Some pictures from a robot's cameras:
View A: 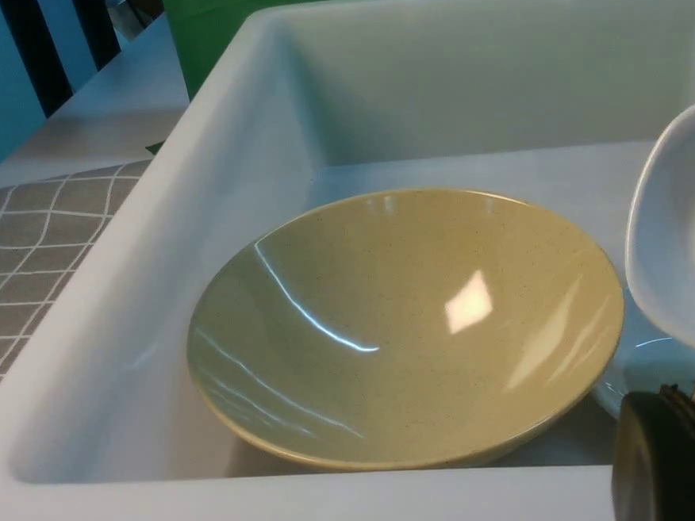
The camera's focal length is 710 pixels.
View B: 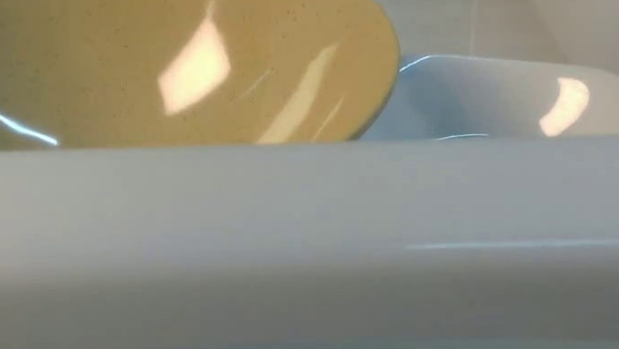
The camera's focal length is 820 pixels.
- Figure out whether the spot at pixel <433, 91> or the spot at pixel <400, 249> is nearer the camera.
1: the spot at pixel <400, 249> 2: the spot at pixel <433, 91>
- 1: the spot at pixel <400, 249>
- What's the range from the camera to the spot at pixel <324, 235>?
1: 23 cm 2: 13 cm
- 2: 13 cm
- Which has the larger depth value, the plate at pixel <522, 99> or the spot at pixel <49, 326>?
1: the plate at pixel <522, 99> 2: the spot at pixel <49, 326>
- 1: the plate at pixel <522, 99>
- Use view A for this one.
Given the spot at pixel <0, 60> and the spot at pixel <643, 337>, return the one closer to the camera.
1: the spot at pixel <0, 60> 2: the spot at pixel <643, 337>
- 2: the spot at pixel <643, 337>
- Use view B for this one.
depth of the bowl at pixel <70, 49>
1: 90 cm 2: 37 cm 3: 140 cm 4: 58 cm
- 2: 37 cm
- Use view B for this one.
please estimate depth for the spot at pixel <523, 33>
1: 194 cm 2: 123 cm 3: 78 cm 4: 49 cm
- 4: 49 cm
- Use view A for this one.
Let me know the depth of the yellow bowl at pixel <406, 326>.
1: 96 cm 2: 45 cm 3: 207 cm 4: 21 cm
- 2: 45 cm
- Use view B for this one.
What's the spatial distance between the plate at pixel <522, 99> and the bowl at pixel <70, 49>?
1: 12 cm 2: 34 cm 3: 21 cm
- 3: 21 cm
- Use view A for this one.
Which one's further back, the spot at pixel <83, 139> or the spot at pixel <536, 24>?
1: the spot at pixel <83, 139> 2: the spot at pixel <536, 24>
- 1: the spot at pixel <83, 139>
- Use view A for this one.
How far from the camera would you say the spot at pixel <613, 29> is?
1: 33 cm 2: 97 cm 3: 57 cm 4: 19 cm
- 3: 57 cm
